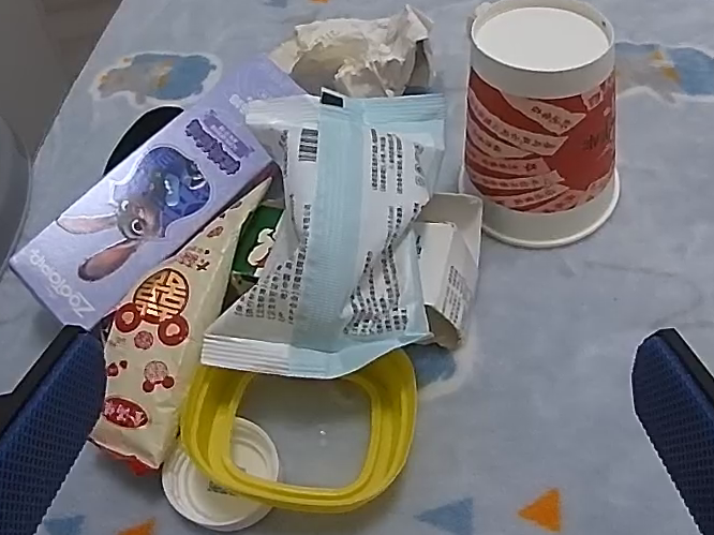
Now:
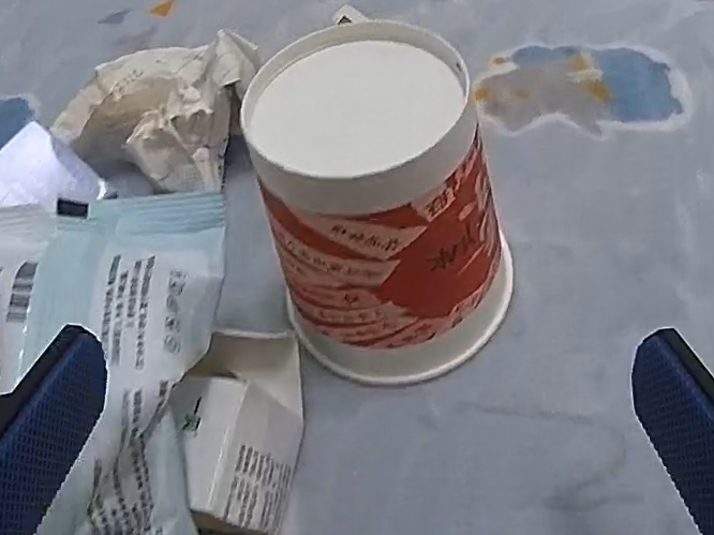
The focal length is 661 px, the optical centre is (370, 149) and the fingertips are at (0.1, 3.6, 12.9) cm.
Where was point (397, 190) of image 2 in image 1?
[573, 85]
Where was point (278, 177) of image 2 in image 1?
[498, 72]
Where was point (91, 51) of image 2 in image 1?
[261, 26]
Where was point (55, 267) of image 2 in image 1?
[331, 132]
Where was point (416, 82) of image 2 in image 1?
[578, 30]
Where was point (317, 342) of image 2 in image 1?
[489, 211]
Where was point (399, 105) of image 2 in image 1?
[571, 40]
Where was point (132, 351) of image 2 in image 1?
[394, 182]
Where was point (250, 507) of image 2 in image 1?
[456, 310]
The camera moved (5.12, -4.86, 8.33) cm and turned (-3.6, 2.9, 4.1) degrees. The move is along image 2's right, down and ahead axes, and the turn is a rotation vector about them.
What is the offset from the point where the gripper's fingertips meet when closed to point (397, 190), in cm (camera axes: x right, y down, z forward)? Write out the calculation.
Match in image 1: (573, 85)
Lens distortion: small
With the camera's turn undone = (573, 85) rotated by (3.6, -2.9, -4.1) degrees = (532, 31)
Disparity in y = 31 - 190 = -159 px
Pixels from centre = 31 - 149 = -118 px
Depth = (focal length × move down - pixels from centre × move ahead) / disparity = (661 × (-4.86) - (-118) × 8.33) / (-159) = (-3212.46 - (-982.94)) / (-159) = -2229.52 / (-159) = 14.0 cm
Right of the camera = (x - centre x) × depth / focal length = (397 - 370) × 14.0 / 661 = 0.6 cm
Down from the camera = (y - centre y) × depth / focal length = (190 - 149) × 14.0 / 661 = 0.9 cm
Offset = (right, down, depth) - fingertips = (0.6, 0.9, 14.0) - (0.1, 3.6, 12.9) = (0.5, -2.7, 1.1) cm
Would closing now pinch that exact spot? no
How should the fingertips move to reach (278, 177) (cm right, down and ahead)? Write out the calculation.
Match in image 1: (498, 72)
Lens distortion: small
With the camera's turn undone = (498, 72) rotated by (3.6, -2.9, -4.1) degrees = (457, 23)
Disparity in x = 457 - 278 = 179 px
Pixels from centre = 457 - 370 = 87 px
Depth = (focal length × move right - pixels from centre × move ahead) / disparity = (661 × 5.12 - 87 × 8.33) / 179 = (3384.32 - 724.71) / 179 = 2659.61 / 179 = 14.9 cm
Right of the camera = (x - centre x) × depth / focal length = (278 - 370) × 14.9 / 661 = -2.1 cm
Down from the camera = (y - centre y) × depth / focal length = (177 - 149) × 14.9 / 661 = 0.6 cm
Offset = (right, down, depth) - fingertips = (-2.1, 0.6, 14.9) - (0.1, 3.6, 12.9) = (-2.2, -3.0, 2.0) cm
Would closing now pinch that exact spot? no
